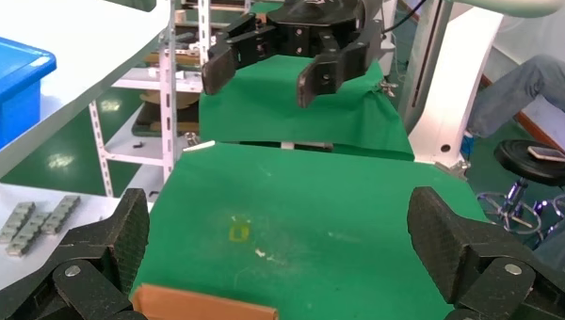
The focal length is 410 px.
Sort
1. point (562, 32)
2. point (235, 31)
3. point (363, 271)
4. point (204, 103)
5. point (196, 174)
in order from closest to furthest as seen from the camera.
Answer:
1. point (235, 31)
2. point (363, 271)
3. point (196, 174)
4. point (204, 103)
5. point (562, 32)

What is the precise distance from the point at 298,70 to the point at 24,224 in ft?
3.214

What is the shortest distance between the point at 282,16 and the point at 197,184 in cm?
50.0

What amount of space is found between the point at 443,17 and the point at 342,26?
1.590 m

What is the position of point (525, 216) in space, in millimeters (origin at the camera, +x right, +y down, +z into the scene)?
(1287, 300, 2267)

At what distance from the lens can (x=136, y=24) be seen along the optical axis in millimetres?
644

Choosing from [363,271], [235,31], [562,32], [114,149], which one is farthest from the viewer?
[562,32]

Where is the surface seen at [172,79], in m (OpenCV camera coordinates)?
(-0.212, -0.155, 0.778)

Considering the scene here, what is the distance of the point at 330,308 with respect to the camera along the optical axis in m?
0.583

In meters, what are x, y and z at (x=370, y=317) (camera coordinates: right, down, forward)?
(0.122, 0.221, 0.577)

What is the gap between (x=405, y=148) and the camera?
1420 mm

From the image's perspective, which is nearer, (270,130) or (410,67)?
(270,130)

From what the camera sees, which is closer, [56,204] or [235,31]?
[235,31]

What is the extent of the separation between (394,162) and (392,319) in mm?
427

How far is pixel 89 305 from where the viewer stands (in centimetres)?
9.0

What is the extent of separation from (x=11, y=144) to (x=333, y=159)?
2.233ft

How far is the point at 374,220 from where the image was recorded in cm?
75.7

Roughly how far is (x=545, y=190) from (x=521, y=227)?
0.481 metres

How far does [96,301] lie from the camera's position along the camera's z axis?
0.301 ft

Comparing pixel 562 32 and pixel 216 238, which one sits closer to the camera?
pixel 216 238

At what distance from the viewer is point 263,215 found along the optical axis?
2.423ft

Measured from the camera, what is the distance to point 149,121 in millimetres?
1938

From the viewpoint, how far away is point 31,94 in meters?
0.345
